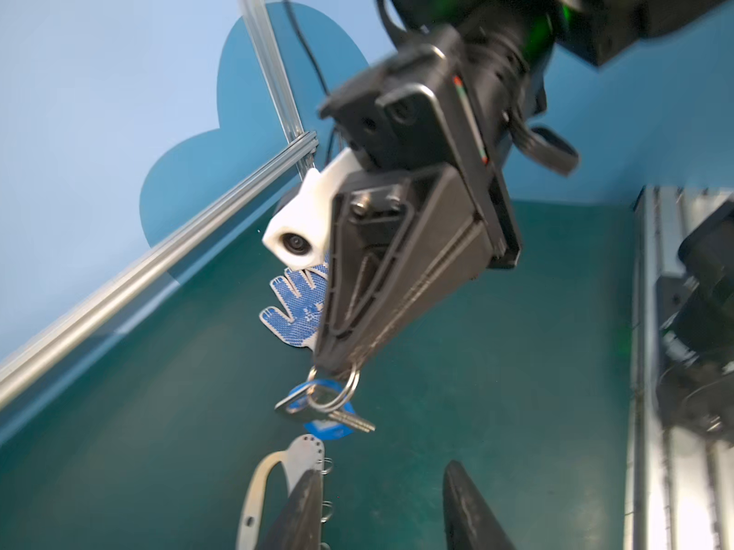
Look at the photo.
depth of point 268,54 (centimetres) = 68
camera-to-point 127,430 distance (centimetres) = 40
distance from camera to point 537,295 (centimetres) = 41
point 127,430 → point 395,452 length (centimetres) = 36
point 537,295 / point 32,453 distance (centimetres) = 71
